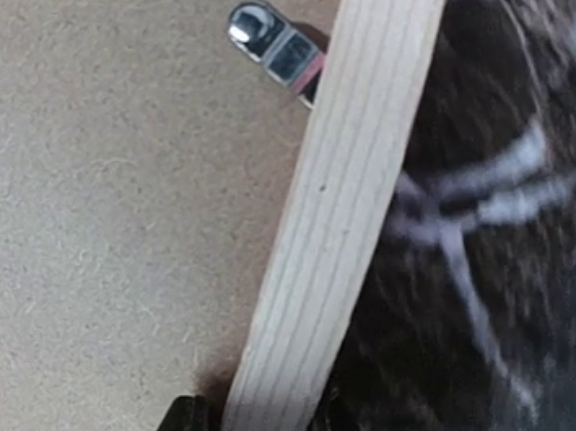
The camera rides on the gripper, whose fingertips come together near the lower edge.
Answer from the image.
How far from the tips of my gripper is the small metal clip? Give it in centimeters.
6.5 centimeters.

